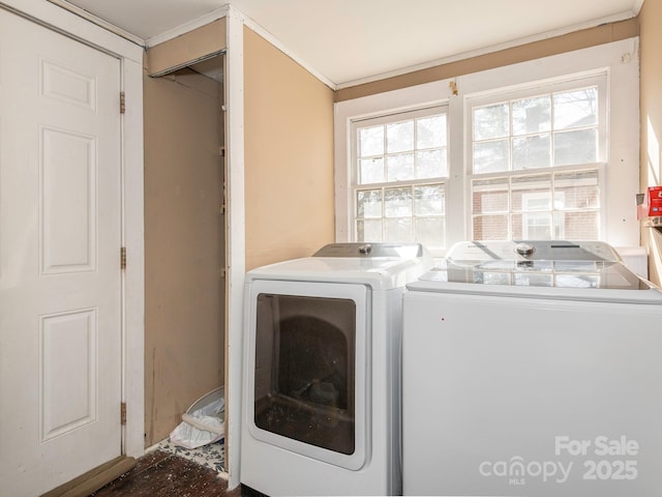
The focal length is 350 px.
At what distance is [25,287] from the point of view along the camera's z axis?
5.30 feet

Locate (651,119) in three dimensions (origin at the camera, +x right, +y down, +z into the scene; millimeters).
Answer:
(1537, -618, 1684)

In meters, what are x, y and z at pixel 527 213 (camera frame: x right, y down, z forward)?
(1.23, -0.22, 2.21)

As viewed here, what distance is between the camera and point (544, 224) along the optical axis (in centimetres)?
217

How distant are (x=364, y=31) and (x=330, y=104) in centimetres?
76

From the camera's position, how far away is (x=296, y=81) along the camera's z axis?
2342 mm

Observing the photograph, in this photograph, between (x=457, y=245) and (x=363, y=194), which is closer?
(x=457, y=245)

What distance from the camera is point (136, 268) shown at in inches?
80.6

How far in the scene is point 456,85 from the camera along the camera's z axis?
2.34 metres

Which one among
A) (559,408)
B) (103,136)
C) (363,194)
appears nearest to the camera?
(559,408)

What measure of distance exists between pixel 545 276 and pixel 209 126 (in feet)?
7.49

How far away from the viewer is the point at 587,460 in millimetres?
1004

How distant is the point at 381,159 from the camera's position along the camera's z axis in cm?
272

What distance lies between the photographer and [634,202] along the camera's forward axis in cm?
190

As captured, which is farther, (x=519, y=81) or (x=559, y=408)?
(x=519, y=81)

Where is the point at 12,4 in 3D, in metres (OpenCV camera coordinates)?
(-1.39, -1.06, 1.53)

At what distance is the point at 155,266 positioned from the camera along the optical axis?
7.05ft

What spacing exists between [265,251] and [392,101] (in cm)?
146

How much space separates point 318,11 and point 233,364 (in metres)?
1.92

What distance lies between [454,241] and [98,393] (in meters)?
2.30

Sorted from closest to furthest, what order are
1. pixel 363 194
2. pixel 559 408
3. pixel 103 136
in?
pixel 559 408 < pixel 103 136 < pixel 363 194

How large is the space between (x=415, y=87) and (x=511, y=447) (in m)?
2.23

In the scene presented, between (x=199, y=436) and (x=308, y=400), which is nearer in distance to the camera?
(x=308, y=400)
